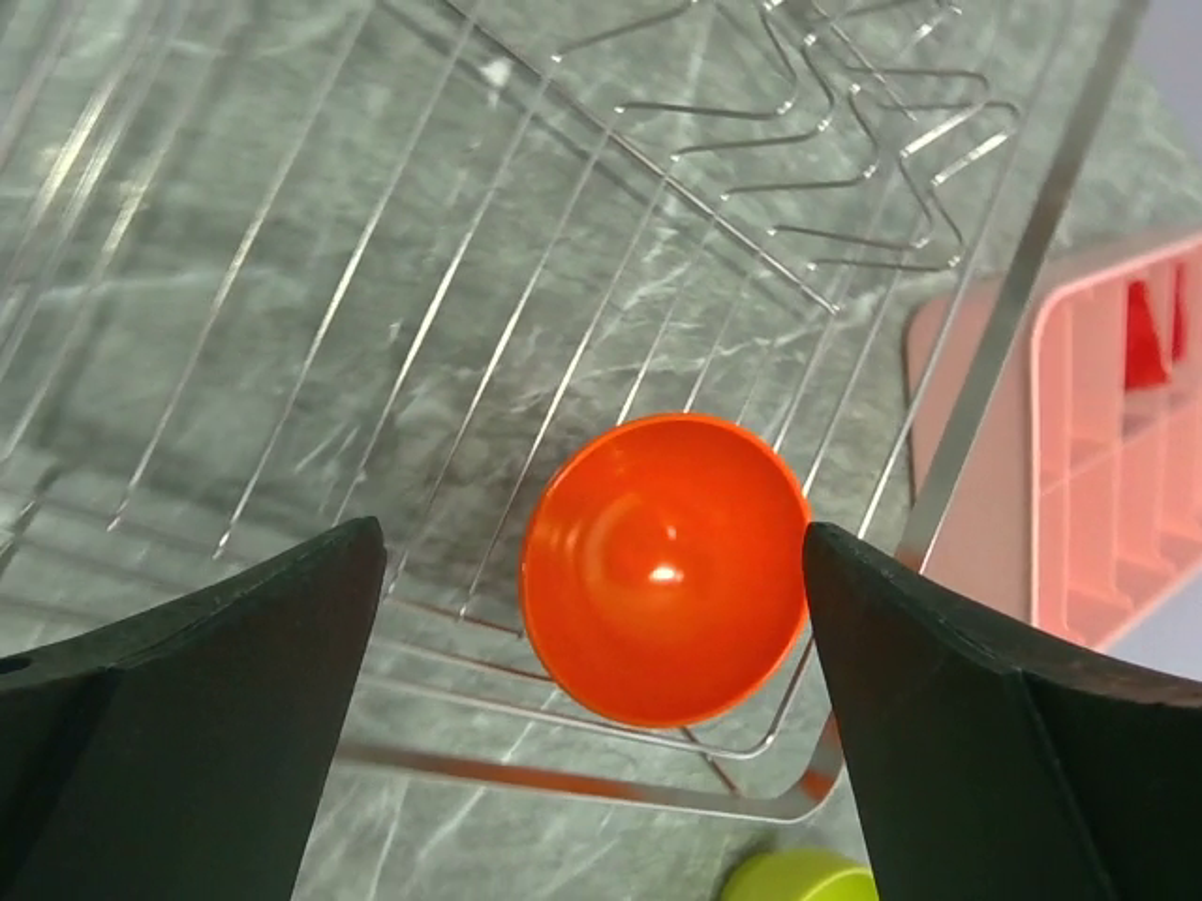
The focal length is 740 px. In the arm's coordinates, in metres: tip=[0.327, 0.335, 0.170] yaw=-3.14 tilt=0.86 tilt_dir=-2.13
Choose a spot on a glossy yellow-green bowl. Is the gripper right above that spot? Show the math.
Glossy yellow-green bowl: pixel (808, 873)
Spot straight below the gripper: (389, 433)
Offset right in the picture: about 0.198 m
Offset up in the picture: about -0.250 m
Picture right, in the arm's axes = (cos(yaw), sin(yaw)) = (cos(-3.14), sin(-3.14)) = (-1.000, -0.002)
Picture up, in the arm's axes = (-sin(yaw), cos(yaw)) = (0.002, -1.000)
Move = offset right * picture right + offset up * picture up = 0.198 * (-1.000, -0.002) + (-0.250) * (0.002, -1.000) = (-0.199, 0.250) m
Goal = tip + move = (0.327, 0.335) + (-0.199, 0.250) = (0.128, 0.585) m
Length of the move = sqrt((-0.199)^2 + 0.250^2) = 0.320 m
Lined up (within 0.02 m)? 0.320 >= 0.02, so no
